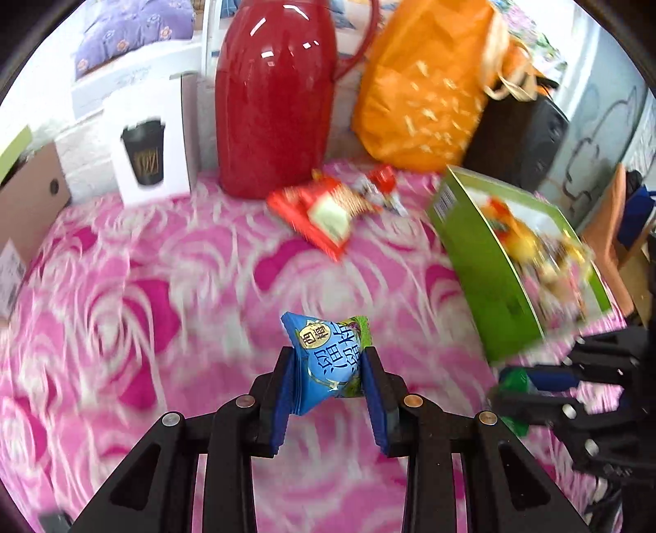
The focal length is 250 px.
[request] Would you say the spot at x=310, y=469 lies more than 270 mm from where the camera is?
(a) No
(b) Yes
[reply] a
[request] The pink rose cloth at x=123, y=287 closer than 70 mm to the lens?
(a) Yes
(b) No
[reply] b
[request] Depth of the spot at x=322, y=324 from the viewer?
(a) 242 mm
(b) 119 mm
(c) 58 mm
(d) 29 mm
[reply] b
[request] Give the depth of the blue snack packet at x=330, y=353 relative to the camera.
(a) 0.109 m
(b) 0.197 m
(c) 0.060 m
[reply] a
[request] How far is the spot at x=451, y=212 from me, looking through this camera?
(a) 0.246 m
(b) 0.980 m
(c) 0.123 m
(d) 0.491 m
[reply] a
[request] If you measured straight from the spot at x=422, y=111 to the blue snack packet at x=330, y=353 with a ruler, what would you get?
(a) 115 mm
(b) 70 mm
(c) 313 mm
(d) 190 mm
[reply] c
